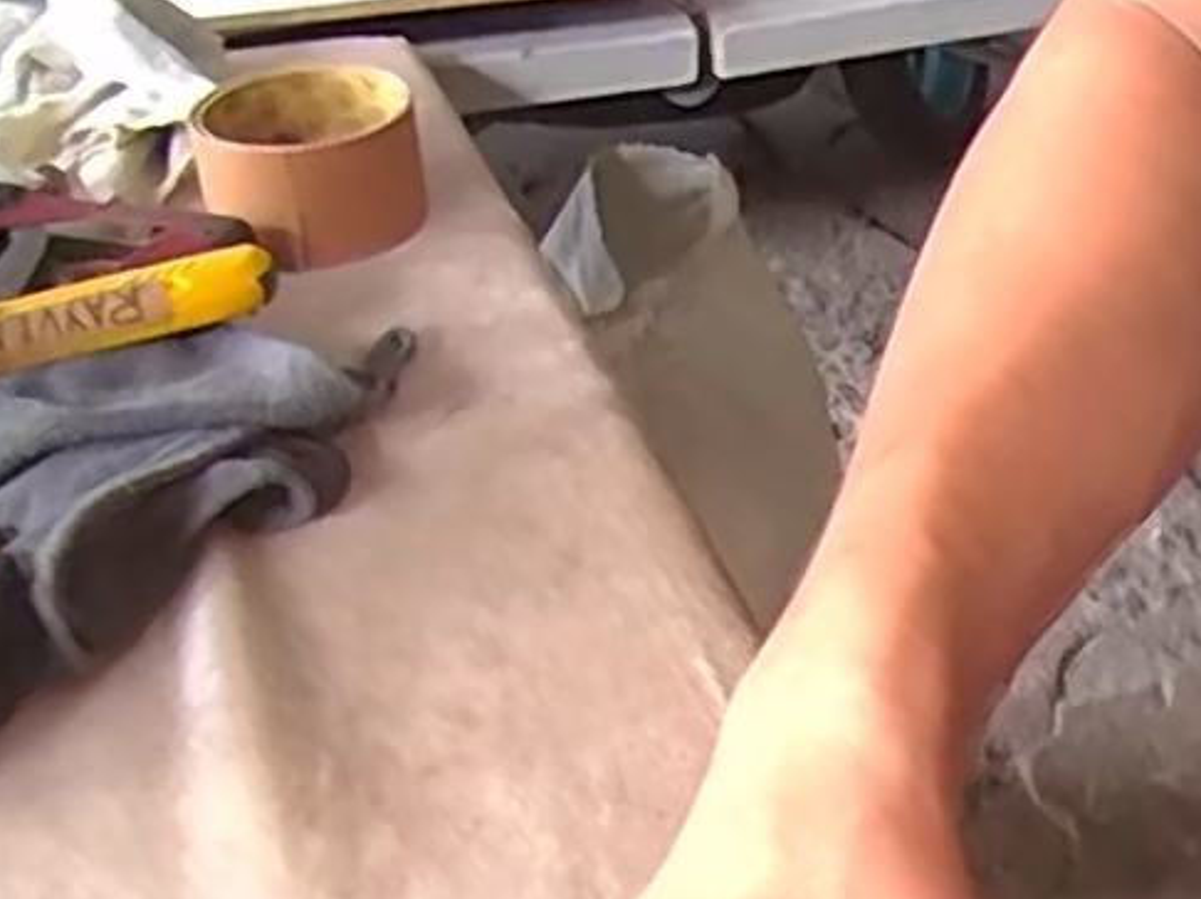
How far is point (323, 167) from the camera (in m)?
0.53
